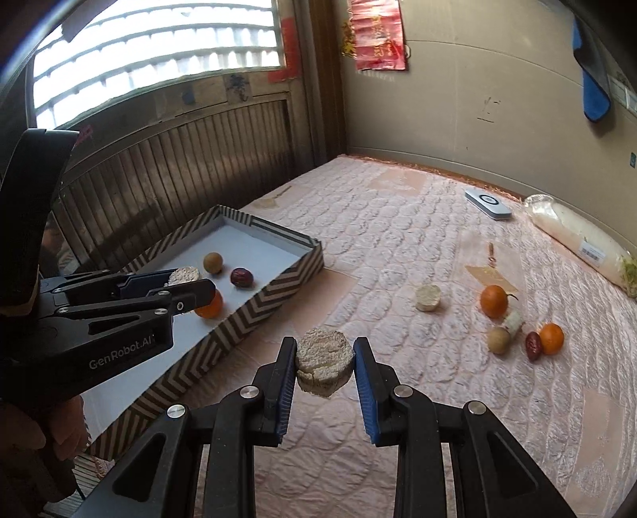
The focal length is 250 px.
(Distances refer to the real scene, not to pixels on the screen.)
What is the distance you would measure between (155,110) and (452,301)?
1.818ft

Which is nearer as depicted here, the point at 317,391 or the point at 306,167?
the point at 317,391

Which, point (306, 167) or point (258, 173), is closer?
point (258, 173)

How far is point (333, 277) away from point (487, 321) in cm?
17.4

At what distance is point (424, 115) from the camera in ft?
1.855

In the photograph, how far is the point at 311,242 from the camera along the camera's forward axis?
0.270 metres

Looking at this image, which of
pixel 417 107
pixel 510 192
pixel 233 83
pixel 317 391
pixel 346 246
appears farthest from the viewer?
pixel 417 107

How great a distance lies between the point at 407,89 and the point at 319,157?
37.6cm

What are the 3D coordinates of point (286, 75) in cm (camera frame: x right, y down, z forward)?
(-9.4, -57.1, 48.9)

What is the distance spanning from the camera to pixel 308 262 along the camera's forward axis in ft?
0.831

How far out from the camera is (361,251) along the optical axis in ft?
0.990

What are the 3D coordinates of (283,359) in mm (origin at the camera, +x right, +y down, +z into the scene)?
(-15, 32, 99)

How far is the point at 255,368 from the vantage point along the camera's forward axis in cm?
19.8

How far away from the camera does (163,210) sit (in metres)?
0.400

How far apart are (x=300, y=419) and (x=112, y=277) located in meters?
0.174

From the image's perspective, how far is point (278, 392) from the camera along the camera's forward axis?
79 mm

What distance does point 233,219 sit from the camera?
1.173 ft

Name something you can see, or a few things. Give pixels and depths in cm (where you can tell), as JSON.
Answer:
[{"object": "wrapped white radish", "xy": [577, 239]}, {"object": "longan", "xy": [499, 340], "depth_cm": 17.1}, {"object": "pale chunk", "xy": [428, 298], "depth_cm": 22.1}, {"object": "tray", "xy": [279, 295], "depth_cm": 23.7}, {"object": "date", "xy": [532, 346]}]
